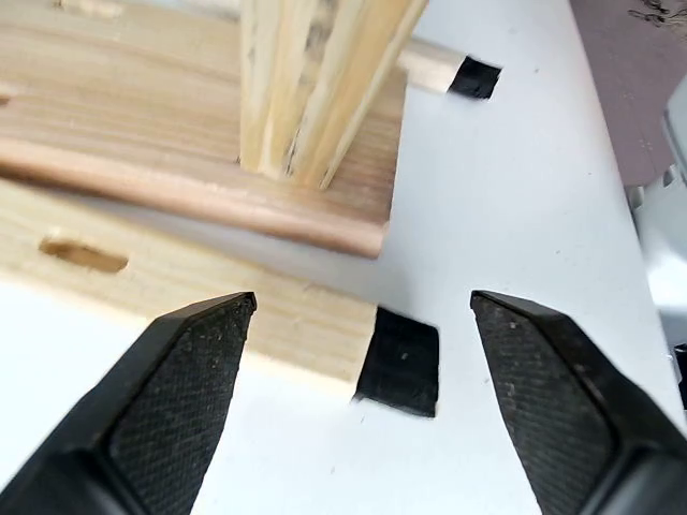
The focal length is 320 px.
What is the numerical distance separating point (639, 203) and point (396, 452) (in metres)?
0.253

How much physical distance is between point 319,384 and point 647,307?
19.4 centimetres

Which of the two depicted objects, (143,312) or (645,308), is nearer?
(143,312)

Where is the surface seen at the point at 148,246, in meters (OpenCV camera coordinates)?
(-0.082, -0.013, 0.131)

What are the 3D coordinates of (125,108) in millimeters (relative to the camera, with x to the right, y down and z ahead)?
(-109, -81, 156)

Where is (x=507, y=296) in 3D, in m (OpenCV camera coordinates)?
(0.043, 0.005, 0.091)

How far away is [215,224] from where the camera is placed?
0.495 ft

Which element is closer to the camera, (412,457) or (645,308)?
(412,457)

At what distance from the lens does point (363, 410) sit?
0.392ft

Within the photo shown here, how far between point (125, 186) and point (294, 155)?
0.076 meters

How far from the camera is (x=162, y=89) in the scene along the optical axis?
0.548ft

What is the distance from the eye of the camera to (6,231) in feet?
0.407

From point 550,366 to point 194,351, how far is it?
7.2cm

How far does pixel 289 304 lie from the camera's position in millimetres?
127

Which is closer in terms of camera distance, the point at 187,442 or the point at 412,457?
the point at 187,442

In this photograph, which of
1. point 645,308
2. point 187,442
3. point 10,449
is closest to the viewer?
point 187,442

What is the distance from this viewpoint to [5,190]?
0.430 ft

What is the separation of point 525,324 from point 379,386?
0.064 m

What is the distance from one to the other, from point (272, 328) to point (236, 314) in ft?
0.105

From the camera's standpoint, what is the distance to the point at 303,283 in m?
0.133

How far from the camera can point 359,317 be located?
13.1 centimetres

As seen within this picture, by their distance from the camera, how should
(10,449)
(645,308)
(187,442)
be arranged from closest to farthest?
(187,442)
(10,449)
(645,308)

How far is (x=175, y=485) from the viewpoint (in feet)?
0.198
